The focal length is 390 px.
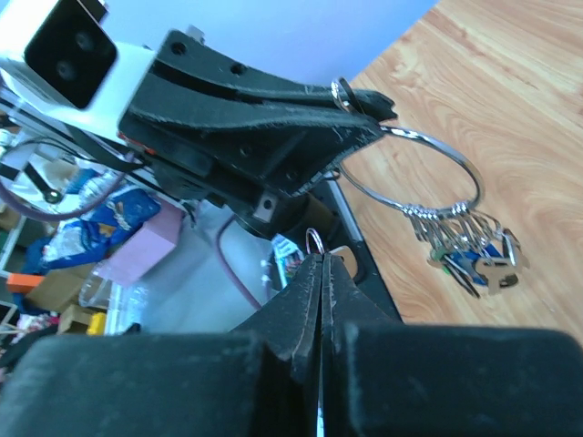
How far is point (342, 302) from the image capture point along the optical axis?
94 millimetres

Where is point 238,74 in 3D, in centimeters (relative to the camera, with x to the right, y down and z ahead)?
(-2.7, -7.5, 20.4)

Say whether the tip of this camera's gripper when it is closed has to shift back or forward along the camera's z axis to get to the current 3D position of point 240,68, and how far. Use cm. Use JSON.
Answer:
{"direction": "forward", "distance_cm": 5.3}

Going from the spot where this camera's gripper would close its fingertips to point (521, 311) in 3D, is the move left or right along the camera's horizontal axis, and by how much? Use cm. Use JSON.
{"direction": "right", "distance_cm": 18.6}

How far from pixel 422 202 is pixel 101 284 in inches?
26.29

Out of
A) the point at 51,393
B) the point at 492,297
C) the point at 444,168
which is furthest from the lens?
the point at 444,168

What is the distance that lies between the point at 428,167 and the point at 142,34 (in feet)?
1.542

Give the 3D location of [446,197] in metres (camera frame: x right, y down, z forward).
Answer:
(0.171, -0.023, 0.415)

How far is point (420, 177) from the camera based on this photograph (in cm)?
45.3

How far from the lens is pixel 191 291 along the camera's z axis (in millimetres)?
679

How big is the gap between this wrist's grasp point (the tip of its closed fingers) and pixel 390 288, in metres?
0.288

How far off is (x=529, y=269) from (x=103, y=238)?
70.2 centimetres

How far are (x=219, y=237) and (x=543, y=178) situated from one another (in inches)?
19.76

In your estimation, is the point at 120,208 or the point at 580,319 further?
the point at 120,208

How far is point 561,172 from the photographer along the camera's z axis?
1.113 ft

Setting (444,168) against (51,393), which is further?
(444,168)

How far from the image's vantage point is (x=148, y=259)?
0.785 metres

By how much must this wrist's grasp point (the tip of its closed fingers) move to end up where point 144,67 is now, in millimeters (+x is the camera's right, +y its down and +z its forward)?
(-83, -96, 60)

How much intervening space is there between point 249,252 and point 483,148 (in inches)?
14.46

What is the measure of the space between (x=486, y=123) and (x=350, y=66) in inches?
13.04

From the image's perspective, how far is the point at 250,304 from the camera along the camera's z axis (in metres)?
0.555

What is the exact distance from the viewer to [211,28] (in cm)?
61.4

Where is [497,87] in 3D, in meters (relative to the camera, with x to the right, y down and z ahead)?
(0.240, -0.152, 0.433)

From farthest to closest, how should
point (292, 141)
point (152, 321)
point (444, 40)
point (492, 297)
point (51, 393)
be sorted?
point (152, 321) > point (444, 40) > point (492, 297) > point (292, 141) > point (51, 393)

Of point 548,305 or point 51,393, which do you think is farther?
point 548,305

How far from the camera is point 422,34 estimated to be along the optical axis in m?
0.580

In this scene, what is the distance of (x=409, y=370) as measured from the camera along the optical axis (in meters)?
0.031
